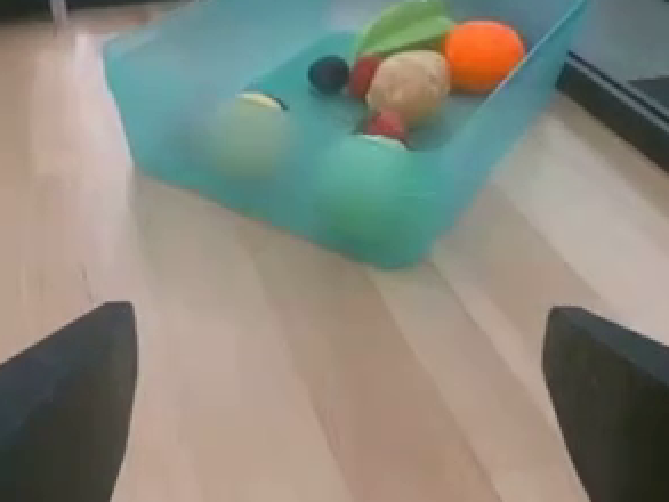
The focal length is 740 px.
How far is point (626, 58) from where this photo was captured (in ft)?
8.192

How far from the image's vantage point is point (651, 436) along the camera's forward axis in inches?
3.30

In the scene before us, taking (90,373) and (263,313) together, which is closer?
(90,373)

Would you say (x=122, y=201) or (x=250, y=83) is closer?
(x=122, y=201)

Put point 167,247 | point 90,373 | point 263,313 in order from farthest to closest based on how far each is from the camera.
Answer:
1. point 167,247
2. point 263,313
3. point 90,373

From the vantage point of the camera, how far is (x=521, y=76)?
1.232 ft

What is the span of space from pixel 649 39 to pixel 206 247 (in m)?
2.655

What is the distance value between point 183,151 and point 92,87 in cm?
14.2

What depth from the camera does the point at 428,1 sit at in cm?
49.4

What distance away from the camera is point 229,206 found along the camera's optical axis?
14.71 inches

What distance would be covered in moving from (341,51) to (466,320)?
27.2 cm

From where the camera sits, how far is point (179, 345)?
29.8 cm

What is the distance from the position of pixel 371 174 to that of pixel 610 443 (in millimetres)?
232

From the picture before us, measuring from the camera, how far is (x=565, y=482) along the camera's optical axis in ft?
0.858

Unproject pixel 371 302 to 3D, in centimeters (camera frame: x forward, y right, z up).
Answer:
(32.7, 1.5, -2.2)

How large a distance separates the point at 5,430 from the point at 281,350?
0.773ft

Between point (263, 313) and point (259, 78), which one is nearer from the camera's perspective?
point (263, 313)

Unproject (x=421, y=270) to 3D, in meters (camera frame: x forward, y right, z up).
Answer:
(0.346, 0.039, -0.008)

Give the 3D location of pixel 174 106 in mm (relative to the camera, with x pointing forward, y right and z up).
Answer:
(352, -78, 70)

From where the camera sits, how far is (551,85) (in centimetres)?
48.3

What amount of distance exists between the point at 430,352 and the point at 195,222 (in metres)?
0.133

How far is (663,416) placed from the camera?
8.2 centimetres

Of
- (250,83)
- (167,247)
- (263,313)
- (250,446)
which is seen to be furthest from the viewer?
(250,83)
